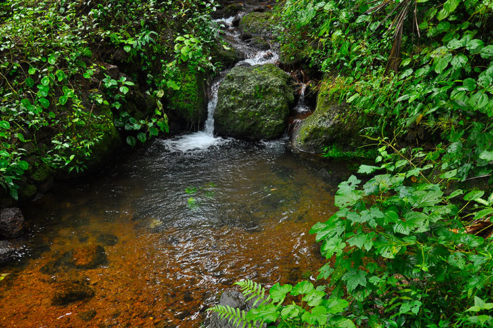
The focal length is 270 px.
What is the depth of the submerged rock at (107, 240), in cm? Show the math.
Edges: (97, 238), (118, 241)
True size ≈ 28.6 cm
Apparent size = sqrt((118 - 97)^2 + (241 - 238)^2) = 21 px
Depth = focal length * true size / apparent size = 270 * 28.6 / 21 = 367.7 cm
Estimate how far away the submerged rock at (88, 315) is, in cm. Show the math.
Edges: (79, 317), (96, 312)
True size ≈ 16.8 cm
Apparent size = sqrt((96 - 79)^2 + (317 - 312)^2) = 18 px
Depth = focal length * true size / apparent size = 270 * 16.8 / 18 = 252.0 cm
